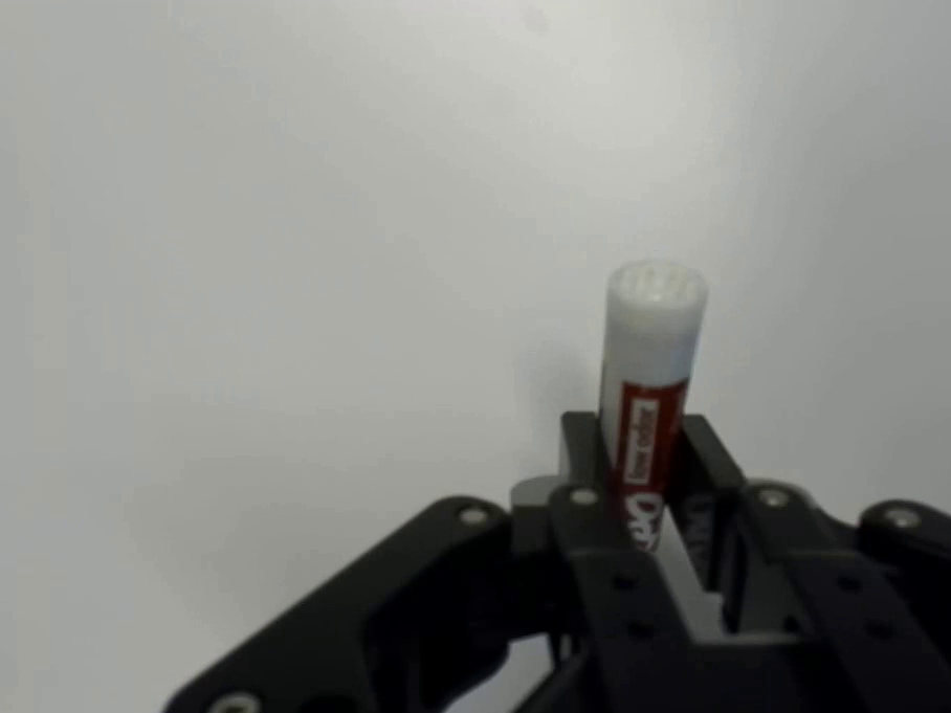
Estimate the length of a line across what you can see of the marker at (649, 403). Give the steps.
Physical size ~ 1.6 cm
Opposite edges: (601, 396), (681, 409)
Size in pixels = sqrt((681 - 601)**2 + (409 - 396)**2) = 81 px
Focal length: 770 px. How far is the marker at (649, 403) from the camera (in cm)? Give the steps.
Distance = focal length * physical size / size in pixels = 770 * 1.6 / 81 = 15.2 cm
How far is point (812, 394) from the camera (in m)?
0.22
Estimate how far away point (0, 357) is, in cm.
23.1
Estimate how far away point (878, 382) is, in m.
0.22
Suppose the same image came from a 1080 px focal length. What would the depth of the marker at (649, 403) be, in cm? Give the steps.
Distance = focal length * physical size / size in pixels = 1080 * 1.6 / 81 = 21.3 cm
